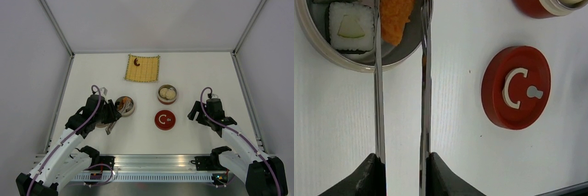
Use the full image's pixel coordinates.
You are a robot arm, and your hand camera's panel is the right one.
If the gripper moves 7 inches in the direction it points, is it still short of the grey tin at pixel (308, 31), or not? no
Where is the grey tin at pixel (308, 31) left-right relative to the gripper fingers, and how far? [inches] left: 2.9 inches
